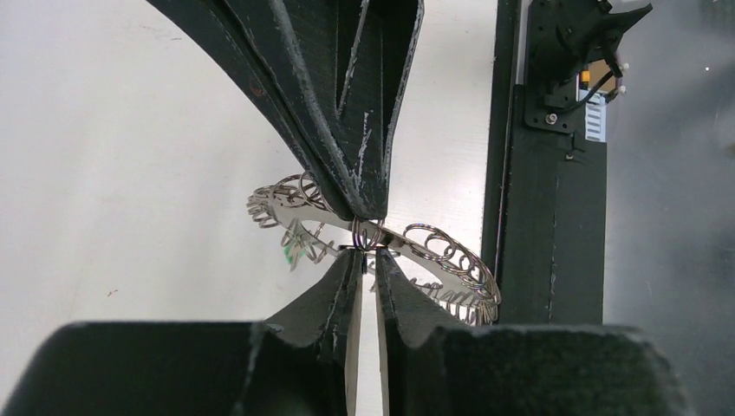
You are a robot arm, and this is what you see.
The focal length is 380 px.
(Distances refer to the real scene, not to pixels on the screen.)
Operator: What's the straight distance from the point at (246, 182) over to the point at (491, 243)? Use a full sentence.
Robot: From the point at (246, 182) to the point at (491, 243) it is 305 mm.
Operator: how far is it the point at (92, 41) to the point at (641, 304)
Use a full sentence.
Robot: In the real scene, the point at (92, 41) and the point at (641, 304) are separated by 763 mm, point to point.
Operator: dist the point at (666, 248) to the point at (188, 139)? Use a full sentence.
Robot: The Euclidean distance from the point at (666, 248) to the point at (188, 139) measures 612 mm.
